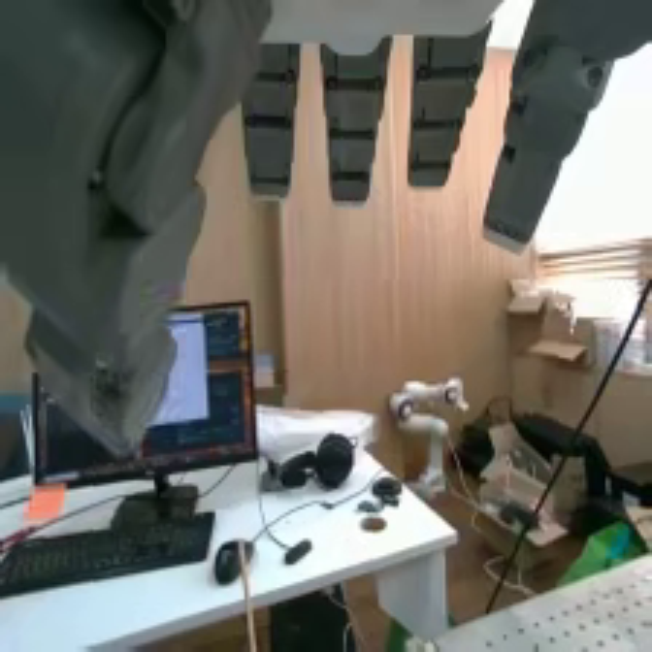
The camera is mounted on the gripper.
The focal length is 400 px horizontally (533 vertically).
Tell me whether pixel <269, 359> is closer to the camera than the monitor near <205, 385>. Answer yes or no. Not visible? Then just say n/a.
no
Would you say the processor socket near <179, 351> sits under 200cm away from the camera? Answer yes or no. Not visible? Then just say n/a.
n/a
